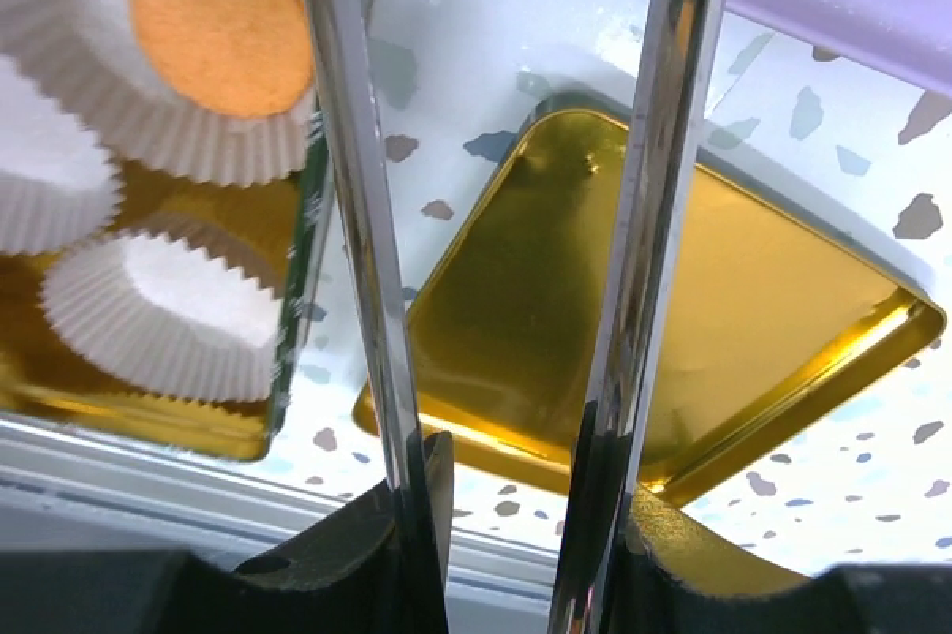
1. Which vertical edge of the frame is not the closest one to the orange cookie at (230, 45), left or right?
Right
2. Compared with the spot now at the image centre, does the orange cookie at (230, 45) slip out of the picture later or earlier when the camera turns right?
Earlier
